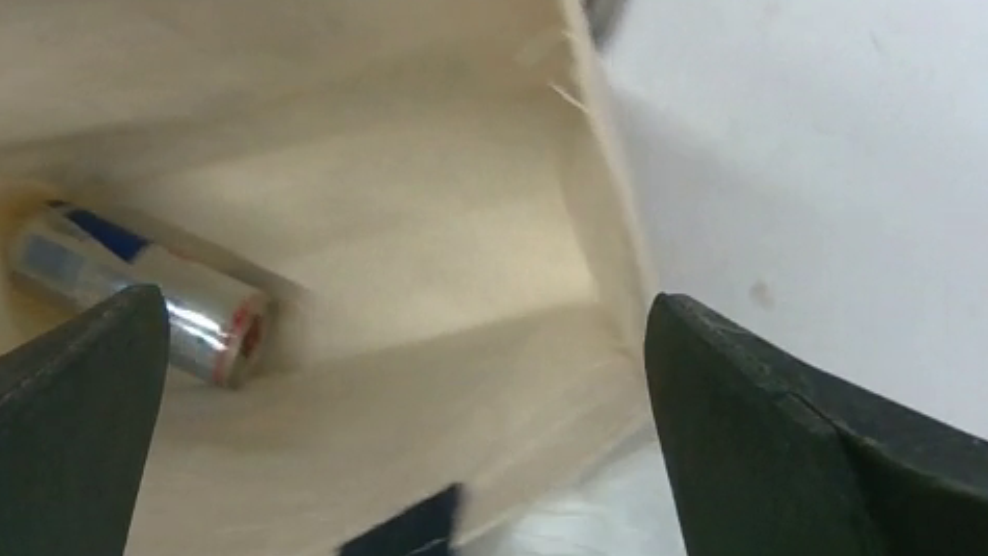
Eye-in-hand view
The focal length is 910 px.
the silver drink can at <198, 307> lateral side relative to the gripper ... Left.
forward reach from the fingertips to the tote at <421, 244> ... 20.9 cm.
the silver drink can at <198, 307> observed depth ... 44.2 cm.
